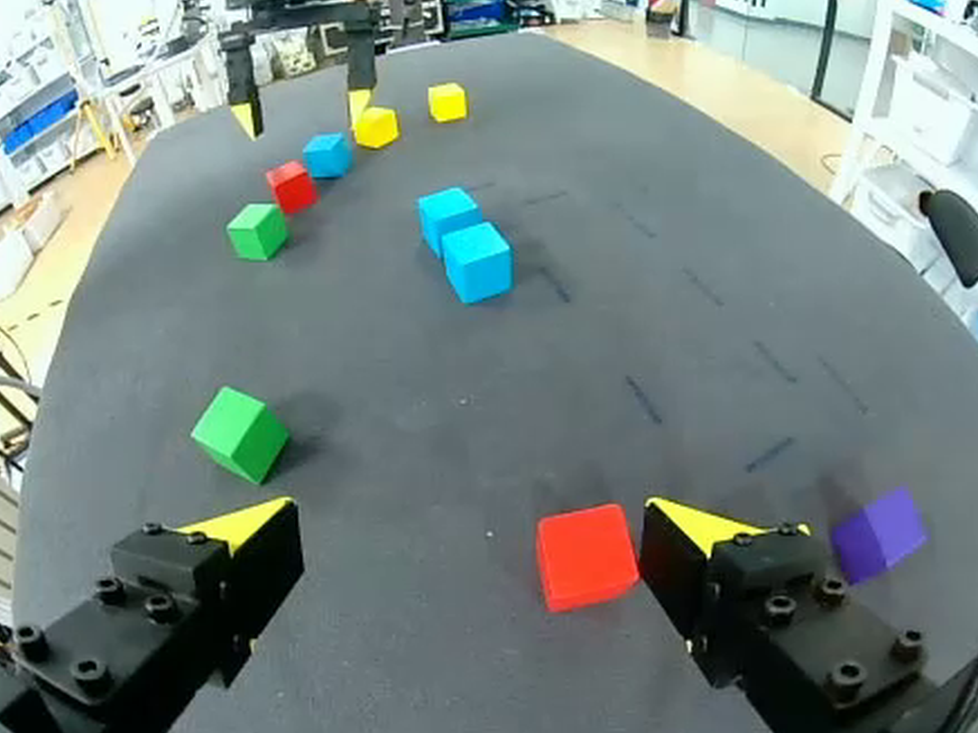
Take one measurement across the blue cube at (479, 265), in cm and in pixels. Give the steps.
Actual span ≈ 4.2 cm
Endpoints: (468, 227), (490, 298)
Span in the image = sqrt((490 - 468)^2 + (298 - 227)^2) = 74 px
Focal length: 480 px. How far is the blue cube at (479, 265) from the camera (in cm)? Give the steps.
Distance from the camera = focal length * actual span / span in the image = 480 * 4.2 / 74 = 27.2 cm
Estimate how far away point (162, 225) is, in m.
0.37
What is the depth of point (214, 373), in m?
0.25
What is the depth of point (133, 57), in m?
1.40
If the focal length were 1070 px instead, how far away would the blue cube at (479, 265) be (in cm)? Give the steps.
Distance from the camera = focal length * actual span / span in the image = 1070 * 4.2 / 74 = 60.7 cm
